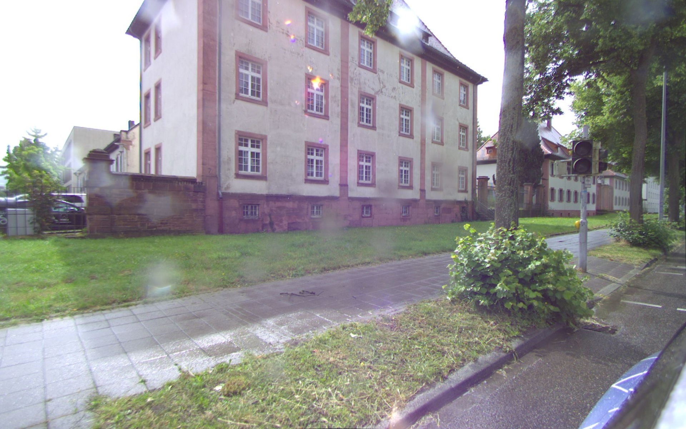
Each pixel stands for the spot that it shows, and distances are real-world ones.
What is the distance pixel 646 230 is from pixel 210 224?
1628 cm

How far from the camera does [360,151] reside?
20484mm

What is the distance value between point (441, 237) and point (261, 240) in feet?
21.9

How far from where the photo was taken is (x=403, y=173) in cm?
2343

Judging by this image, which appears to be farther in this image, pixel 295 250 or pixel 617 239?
pixel 617 239

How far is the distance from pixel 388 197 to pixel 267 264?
1558cm

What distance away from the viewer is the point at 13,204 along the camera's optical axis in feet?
39.7

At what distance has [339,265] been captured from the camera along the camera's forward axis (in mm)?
7730

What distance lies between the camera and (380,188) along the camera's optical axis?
21.7 meters

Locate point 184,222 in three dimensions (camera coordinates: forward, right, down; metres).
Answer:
(13.73, -5.98, 0.43)

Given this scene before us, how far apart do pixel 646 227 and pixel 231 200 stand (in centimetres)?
1573

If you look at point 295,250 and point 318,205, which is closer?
point 295,250

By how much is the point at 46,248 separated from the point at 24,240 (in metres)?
2.89

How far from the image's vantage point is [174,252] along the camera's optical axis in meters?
8.18

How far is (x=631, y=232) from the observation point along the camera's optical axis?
12.8 m

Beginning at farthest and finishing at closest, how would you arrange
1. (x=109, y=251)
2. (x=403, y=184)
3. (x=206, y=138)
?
(x=403, y=184) → (x=206, y=138) → (x=109, y=251)

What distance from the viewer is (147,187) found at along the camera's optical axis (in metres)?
12.9

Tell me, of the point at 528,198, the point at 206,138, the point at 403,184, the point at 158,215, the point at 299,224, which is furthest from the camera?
the point at 528,198

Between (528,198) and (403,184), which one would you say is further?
(528,198)

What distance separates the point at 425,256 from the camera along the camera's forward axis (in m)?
9.50

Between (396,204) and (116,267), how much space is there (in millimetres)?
17925

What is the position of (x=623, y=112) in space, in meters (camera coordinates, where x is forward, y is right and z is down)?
(15.96, 12.84, -4.23)

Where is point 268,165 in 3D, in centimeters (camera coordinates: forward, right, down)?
(1651, -323, -203)
